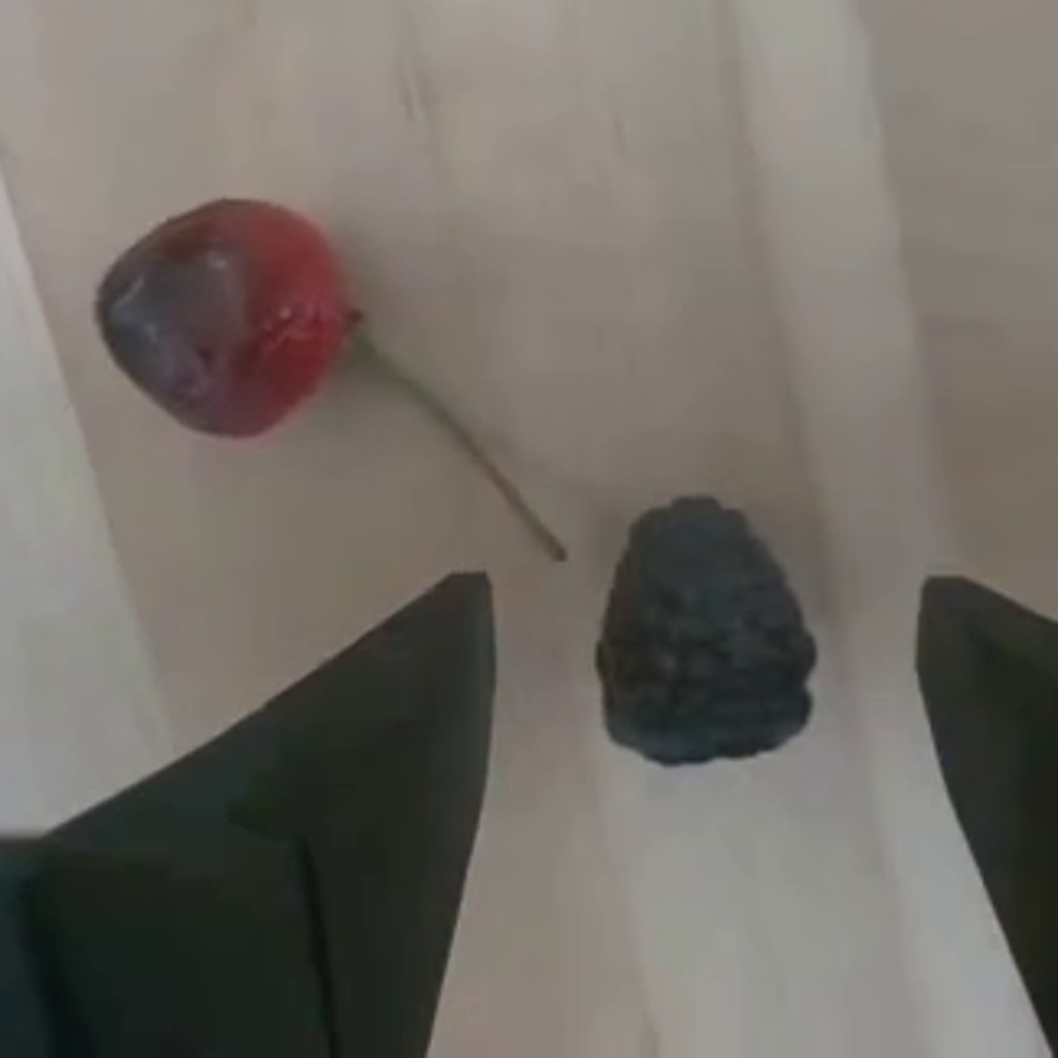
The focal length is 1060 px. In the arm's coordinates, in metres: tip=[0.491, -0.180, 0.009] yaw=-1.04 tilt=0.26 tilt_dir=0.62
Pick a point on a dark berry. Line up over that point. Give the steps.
Dark berry: at (706, 631)
Going straight down, the gripper lands at: (690, 647)
Offset right in the image ≈ 0.001 m
Offset up in the image ≈ 0.002 m
Image right, in the arm's axes = (cos(yaw), sin(yaw)) = (cos(-1.04), sin(-1.04)) = (0.506, -0.862)
Image up, in the arm's axes = (-sin(yaw), cos(yaw)) = (0.862, 0.506)
Move = offset right * image right + offset up * image up = 0.001 * (0.506, -0.862) + 0.002 * (0.862, 0.506) = (0.002, 0.000) m
New position = tip + move = (0.491, -0.180) + (0.002, 0.000) = (0.493, -0.180) m
Distance to move = sqrt(0.002^2 + 0.000^2) = 0.002 m
Already lined up (within 0.02 m)? 0.002 < 0.02, so yes
